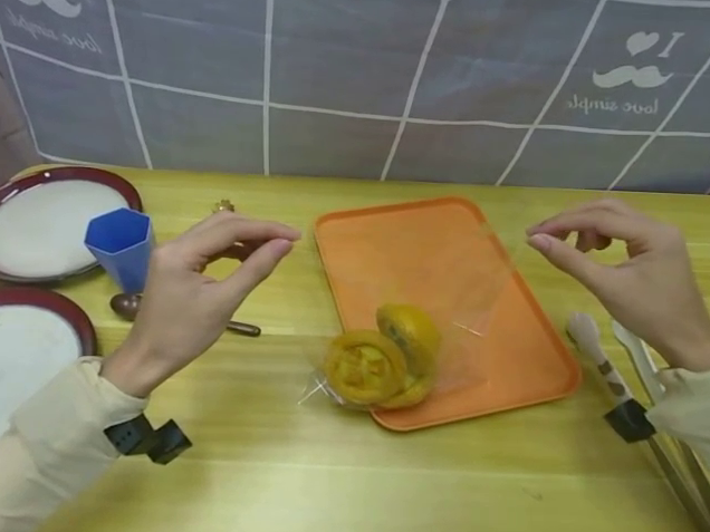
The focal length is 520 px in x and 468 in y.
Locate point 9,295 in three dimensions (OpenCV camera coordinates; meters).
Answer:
(-0.370, 0.036, 0.543)

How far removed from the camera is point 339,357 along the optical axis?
46.4cm

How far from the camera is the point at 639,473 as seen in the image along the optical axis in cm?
48.4

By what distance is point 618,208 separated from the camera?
36.1 cm

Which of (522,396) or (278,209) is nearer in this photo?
(522,396)

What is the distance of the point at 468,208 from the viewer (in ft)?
2.20

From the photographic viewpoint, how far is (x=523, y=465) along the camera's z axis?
0.48m

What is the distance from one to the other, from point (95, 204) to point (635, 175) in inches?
27.39

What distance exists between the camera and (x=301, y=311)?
56.4 cm

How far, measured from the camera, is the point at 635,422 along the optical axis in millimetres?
375

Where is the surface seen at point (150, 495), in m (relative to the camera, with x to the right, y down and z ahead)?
(-0.171, 0.213, 0.436)

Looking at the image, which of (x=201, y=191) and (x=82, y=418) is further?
(x=201, y=191)

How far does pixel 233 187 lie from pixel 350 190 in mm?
157

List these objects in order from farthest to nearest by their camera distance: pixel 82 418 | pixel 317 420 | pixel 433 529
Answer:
pixel 317 420 > pixel 433 529 > pixel 82 418

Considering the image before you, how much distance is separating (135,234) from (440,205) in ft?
1.22

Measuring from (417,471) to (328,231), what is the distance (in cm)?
31.0

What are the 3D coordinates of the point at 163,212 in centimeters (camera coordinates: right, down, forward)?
(-23.9, -7.5, 63.7)

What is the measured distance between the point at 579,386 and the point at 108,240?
489 millimetres

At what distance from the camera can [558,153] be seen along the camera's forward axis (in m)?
0.67

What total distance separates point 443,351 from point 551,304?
0.449 feet

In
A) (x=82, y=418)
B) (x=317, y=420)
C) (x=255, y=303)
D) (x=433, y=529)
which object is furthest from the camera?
(x=255, y=303)

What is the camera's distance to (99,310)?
0.52m
